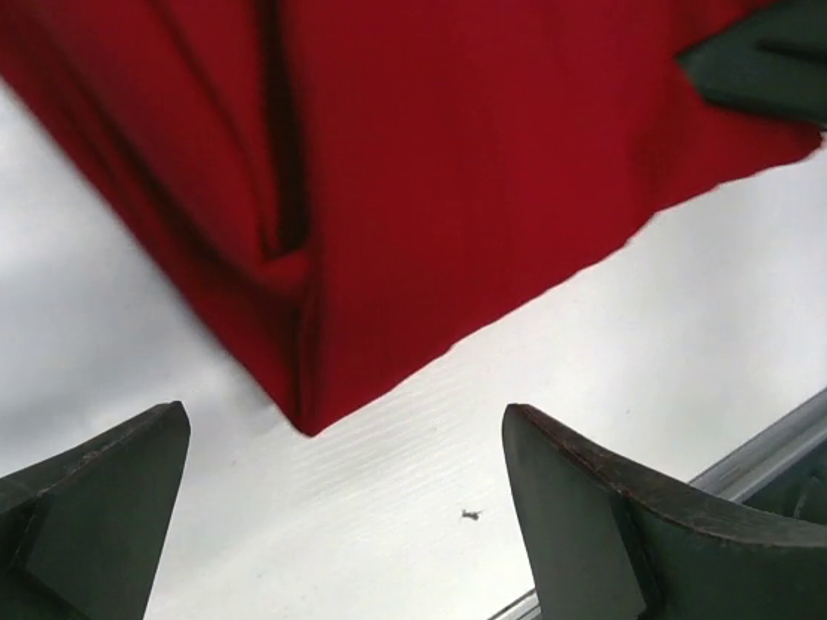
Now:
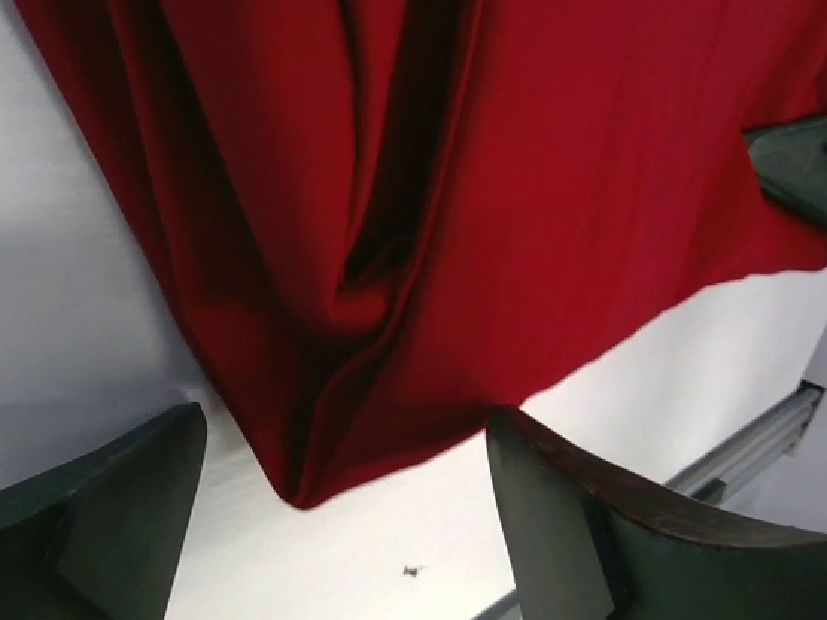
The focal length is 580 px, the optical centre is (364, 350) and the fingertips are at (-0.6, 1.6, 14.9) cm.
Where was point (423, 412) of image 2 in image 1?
[385, 340]
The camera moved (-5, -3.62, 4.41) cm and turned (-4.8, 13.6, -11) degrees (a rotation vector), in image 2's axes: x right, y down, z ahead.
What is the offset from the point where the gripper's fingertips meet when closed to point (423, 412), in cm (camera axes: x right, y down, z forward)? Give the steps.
Same point in image 1: (385, 340)
Lens distortion: small
With the camera's turn undone = (385, 340) rotated by (4.8, -13.6, 11) degrees = (253, 281)
Parallax in x = 253 - 423 = -170 px
Pixels from centre = 253 - 364 = -111 px
Depth = (focal length × move right - pixels from centre × move ahead) / parallax = (580 × (-5) - (-111) × 4.41) / (-170) = (-2900 - (-489.51)) / (-170) = -2410.49 / (-170) = 14.2 cm
Right of the camera = (x - centre x) × depth / focal length = (423 - 364) × 14.2 / 580 = 1.4 cm
Down from the camera = (y - centre y) × depth / focal length = (412 - 350) × 14.2 / 580 = 1.5 cm
From the fingertips = (right, down, depth) - fingertips = (1.4, 1.5, 14.2) - (-0.6, 1.6, 14.9) = (2.0, -0.1, -0.7) cm
Between the fingers? maybe
